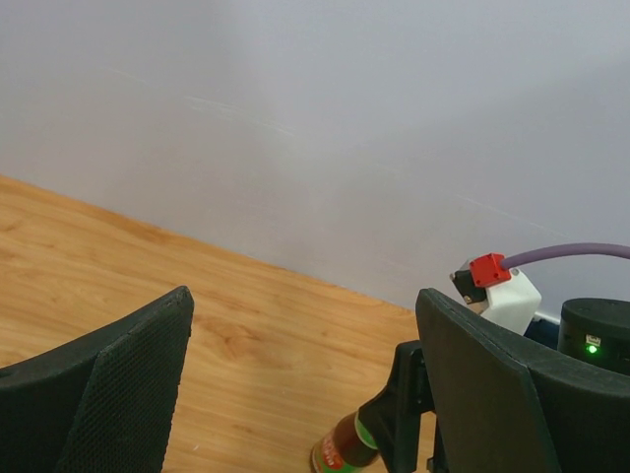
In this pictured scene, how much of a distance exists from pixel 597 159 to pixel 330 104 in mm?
324

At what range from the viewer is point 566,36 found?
0.425m

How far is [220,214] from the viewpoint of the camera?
2.050ft

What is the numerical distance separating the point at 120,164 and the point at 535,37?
1.725 feet

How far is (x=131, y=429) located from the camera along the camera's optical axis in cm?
9.3

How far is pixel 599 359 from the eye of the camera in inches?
8.34

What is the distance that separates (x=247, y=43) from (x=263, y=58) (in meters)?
0.022

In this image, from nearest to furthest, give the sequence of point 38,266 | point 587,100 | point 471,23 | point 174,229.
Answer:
point 471,23, point 587,100, point 38,266, point 174,229

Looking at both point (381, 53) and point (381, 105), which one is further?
point (381, 105)

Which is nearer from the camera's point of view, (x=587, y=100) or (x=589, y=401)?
(x=589, y=401)

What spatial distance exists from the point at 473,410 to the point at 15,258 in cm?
61.3

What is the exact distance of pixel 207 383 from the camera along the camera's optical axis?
1.696ft

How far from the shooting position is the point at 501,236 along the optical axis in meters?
0.598

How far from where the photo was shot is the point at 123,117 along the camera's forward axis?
1.761 feet

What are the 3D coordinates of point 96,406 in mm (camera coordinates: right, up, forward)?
(-41, -32, 78)

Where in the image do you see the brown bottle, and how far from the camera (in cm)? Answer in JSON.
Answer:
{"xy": [345, 446], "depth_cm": 42.3}

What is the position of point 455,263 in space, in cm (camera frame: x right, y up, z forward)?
(21.0, -4.1, 64.0)

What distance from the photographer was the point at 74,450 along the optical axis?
0.070 metres
